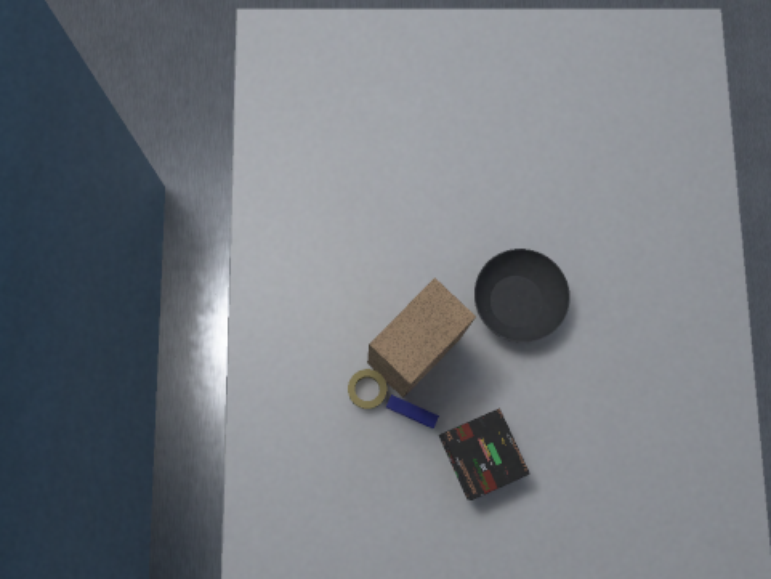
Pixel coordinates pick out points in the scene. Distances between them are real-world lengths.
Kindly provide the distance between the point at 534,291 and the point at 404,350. 0.26m
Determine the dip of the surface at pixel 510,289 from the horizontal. 0°
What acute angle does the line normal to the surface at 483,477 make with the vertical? 0°
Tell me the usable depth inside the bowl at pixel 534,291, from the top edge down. 0.04m
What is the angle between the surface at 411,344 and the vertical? 90°
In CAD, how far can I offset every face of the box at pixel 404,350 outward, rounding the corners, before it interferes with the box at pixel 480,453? 0.07m
